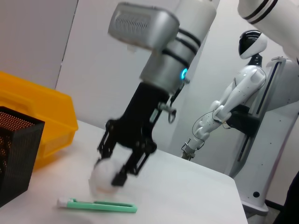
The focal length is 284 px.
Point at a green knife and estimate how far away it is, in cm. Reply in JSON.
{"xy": [100, 205], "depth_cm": 43.2}
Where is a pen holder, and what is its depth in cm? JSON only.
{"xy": [16, 149], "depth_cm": 36.0}
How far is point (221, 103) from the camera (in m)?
2.10
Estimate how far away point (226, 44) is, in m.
2.58
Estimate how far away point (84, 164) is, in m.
0.58
